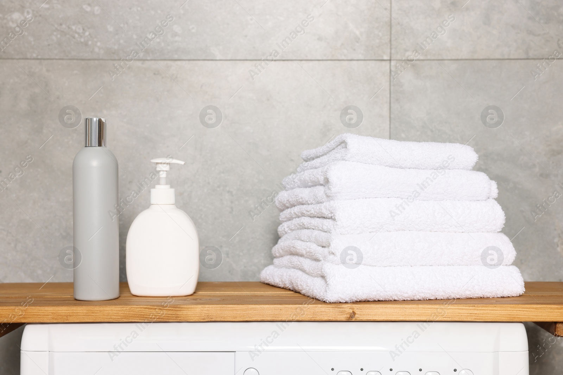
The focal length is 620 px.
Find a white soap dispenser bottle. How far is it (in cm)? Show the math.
Pixel: (163, 245)
Opposite edges: (162, 296), (164, 157)
Size in the image = sqrt((164 - 162)^2 + (296 - 157)^2) = 139 px
Actual size: about 16.6 cm
Distance = focal length * actual size / size in the image = 620 * 16.6 / 139 = 74.0 cm
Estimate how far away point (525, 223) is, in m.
0.946
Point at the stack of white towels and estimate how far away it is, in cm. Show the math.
Pixel: (391, 226)
Opposite edges: (280, 217), (510, 241)
Size in the image = sqrt((510 - 280)^2 + (241 - 217)^2) = 231 px
Actual size: about 27.2 cm
Distance = focal length * actual size / size in the image = 620 * 27.2 / 231 = 73.0 cm
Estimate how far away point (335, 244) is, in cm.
69.4
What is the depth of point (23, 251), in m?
0.916
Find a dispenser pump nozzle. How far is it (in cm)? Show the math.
Pixel: (162, 186)
Opposite edges: (161, 204), (166, 157)
Size in the image = sqrt((166 - 161)^2 + (204 - 157)^2) = 47 px
Actual size: about 5.8 cm
Distance = focal length * actual size / size in the image = 620 * 5.8 / 47 = 76.5 cm
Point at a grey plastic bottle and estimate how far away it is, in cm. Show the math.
Pixel: (94, 217)
Opposite edges: (94, 117), (96, 299)
Size in the image = sqrt((96 - 94)^2 + (299 - 117)^2) = 182 px
Actual size: about 21.1 cm
Distance = focal length * actual size / size in the image = 620 * 21.1 / 182 = 71.9 cm
